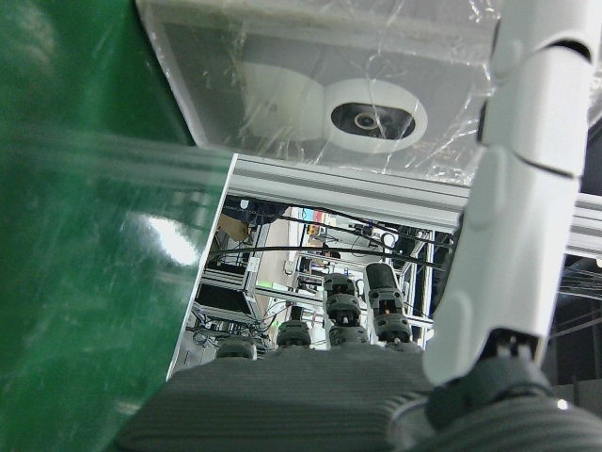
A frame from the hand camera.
Prompt: How far apart are the surface at [522, 363] and the surface at [360, 24] in real space, point to point? Use centimetres.
Response: I get 11.2 centimeters.

Prompt: Estimate the real-world distance between the surface at [403, 51] and the surface at [356, 152]. Use centimetres.
Response: roughly 6.4 centimeters

Prompt: How far would I have to move to get from the surface at [8, 267] to the surface at [421, 148] in a straight line? Use centimetres.
Response: Looks like 16.1 centimeters.

Prompt: Tell me: the surface at [330, 47] or the surface at [421, 148], which is nearer the camera?
Response: Looks like the surface at [330, 47].

Prompt: between the surface at [356, 152] and the surface at [403, 51] which is further from camera
Response: The surface at [356, 152], I'd say.

Prompt: what depth is the surface at [8, 267] at
Use centimetres.
Response: 11.1 centimeters.

